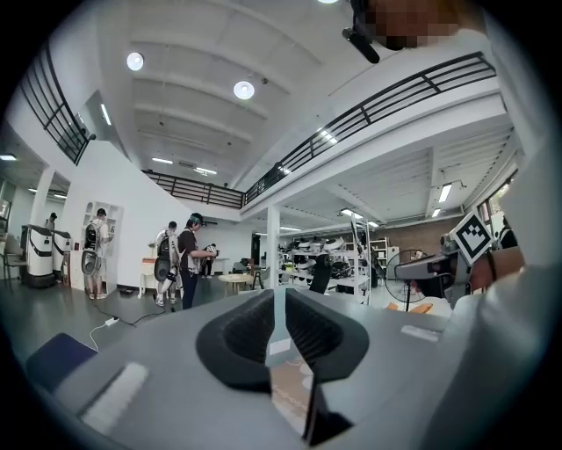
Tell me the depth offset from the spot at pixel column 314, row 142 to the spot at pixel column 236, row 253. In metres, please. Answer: 3.23 m
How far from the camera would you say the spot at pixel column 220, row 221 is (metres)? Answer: 5.57 m
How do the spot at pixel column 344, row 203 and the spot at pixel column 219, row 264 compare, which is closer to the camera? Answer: the spot at pixel column 344, row 203
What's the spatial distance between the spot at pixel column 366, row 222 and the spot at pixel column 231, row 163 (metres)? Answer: 7.38 m
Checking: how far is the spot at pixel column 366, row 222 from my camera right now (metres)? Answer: 2.04 m
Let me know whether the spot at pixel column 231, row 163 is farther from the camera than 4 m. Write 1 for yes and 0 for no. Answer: 1
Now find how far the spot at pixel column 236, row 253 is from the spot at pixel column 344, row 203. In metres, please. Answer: 4.90 m
